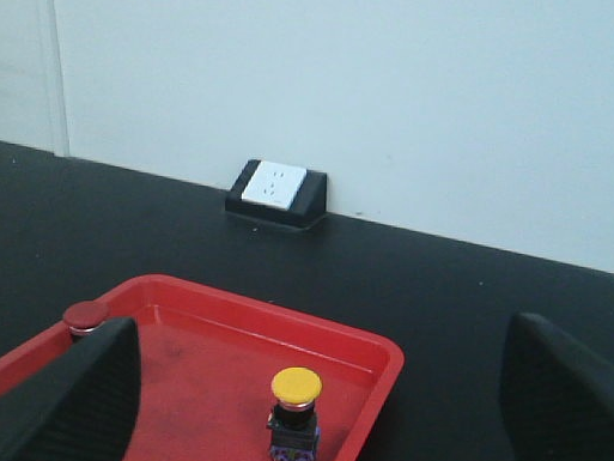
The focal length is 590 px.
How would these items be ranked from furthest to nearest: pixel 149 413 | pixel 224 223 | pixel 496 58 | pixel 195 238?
pixel 224 223 → pixel 195 238 → pixel 496 58 → pixel 149 413

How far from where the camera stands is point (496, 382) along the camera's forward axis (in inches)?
23.74

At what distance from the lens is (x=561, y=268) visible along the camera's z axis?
33.15 inches

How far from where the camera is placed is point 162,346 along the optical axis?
625 mm

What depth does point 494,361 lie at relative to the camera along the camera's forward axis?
638 mm

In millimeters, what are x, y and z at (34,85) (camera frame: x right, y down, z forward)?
(-543, -290, 1191)

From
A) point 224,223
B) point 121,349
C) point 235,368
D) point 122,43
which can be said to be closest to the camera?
point 121,349

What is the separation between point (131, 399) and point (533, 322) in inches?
2.89

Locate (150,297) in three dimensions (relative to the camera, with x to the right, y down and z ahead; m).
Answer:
(-0.182, 0.078, 0.696)

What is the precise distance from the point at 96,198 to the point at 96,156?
0.218 metres

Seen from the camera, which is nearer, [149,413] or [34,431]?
[34,431]

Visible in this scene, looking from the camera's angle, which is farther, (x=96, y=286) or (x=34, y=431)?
(x=96, y=286)

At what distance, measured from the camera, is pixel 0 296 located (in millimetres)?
711

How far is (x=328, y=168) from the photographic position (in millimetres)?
976

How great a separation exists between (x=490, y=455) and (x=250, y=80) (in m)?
0.694

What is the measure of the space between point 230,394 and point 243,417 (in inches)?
1.34

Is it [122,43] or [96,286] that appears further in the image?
[122,43]

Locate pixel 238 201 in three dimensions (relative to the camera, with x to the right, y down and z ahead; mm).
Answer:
(-111, -47, 963)

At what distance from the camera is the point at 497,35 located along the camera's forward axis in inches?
31.14

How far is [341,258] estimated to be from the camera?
0.844m

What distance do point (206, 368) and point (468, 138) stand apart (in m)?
0.506

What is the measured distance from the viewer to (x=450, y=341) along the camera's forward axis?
0.660 meters

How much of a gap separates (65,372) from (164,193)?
0.982m
